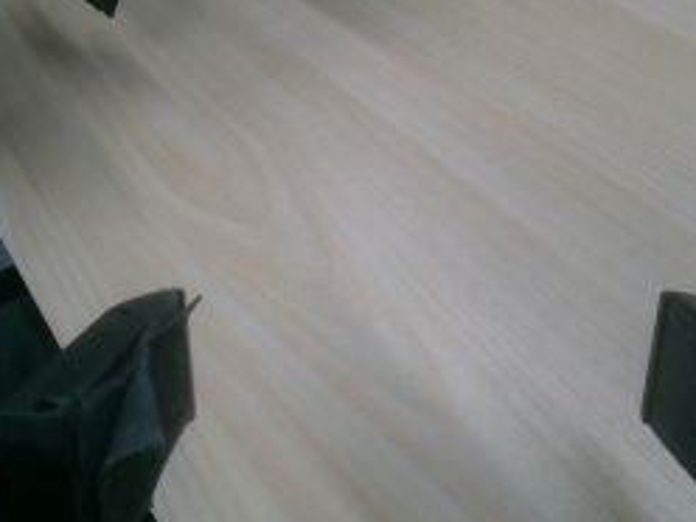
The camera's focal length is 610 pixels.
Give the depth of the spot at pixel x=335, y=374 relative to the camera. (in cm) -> 14.1 cm
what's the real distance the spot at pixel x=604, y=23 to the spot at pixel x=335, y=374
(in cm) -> 13.6 cm
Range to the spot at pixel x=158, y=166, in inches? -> 7.5 in
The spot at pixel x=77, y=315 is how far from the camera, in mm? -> 166 mm
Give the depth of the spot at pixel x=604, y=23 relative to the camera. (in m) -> 0.187 m
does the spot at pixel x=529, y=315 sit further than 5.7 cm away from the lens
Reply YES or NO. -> YES
